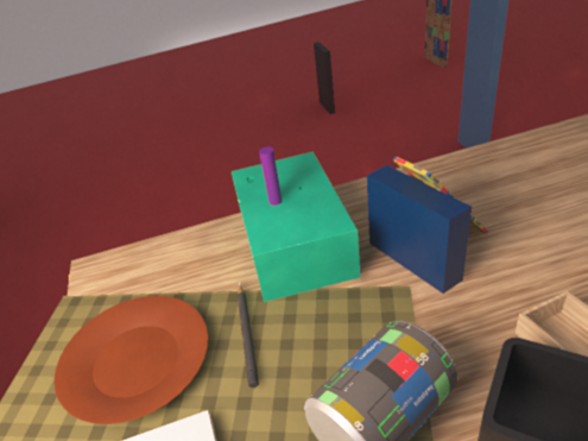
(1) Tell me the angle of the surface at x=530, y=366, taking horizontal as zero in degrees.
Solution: 90
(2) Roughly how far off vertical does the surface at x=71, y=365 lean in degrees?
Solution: 73
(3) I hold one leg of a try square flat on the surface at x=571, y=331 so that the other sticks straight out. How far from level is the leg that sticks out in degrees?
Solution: 90
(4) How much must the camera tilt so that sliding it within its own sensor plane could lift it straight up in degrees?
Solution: 36
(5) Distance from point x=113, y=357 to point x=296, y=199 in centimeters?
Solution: 27.3
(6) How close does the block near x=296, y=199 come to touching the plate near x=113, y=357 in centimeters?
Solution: 7.1
